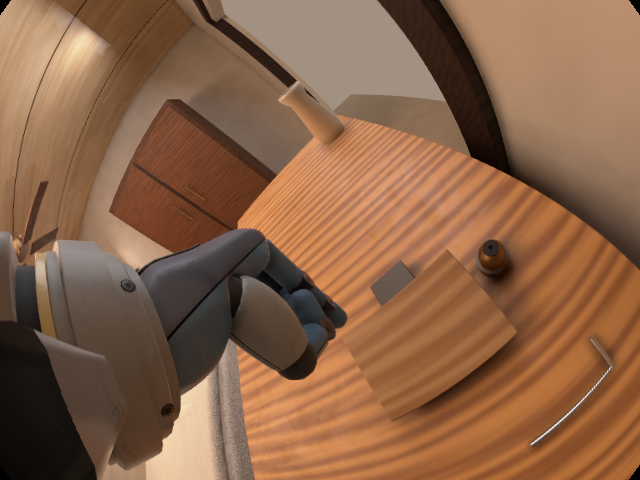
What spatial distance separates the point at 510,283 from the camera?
0.21m

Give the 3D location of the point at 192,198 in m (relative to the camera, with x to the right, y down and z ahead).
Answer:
(-1.473, -0.479, 2.423)

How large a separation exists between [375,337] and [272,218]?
1.941 feet

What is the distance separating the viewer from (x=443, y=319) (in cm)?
20.7

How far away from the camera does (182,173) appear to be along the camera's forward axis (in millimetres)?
2233

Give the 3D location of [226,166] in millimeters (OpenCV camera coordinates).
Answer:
(-1021, -803, 2353)

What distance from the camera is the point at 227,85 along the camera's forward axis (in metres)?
2.43

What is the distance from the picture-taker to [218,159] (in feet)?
7.49

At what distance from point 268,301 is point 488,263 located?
0.25 meters

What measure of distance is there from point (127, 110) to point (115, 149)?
0.60 meters

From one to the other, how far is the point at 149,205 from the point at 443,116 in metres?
3.33

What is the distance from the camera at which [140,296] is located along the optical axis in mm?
45

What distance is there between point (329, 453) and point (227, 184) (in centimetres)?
263.7

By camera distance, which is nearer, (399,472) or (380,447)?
(399,472)

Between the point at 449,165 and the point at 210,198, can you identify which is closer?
the point at 449,165

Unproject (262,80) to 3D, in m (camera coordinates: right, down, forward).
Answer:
(-0.749, -2.077, 2.521)

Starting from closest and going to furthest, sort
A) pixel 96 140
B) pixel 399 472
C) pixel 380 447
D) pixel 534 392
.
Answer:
1. pixel 534 392
2. pixel 399 472
3. pixel 380 447
4. pixel 96 140

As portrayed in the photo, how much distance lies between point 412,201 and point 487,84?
0.28 meters

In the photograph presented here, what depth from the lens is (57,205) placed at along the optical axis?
1.53 meters

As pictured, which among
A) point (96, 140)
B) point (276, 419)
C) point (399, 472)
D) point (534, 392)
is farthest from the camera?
point (96, 140)

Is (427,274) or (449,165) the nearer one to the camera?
(427,274)

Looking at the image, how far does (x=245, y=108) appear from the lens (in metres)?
2.67

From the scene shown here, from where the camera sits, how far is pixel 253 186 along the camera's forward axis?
101.21 inches
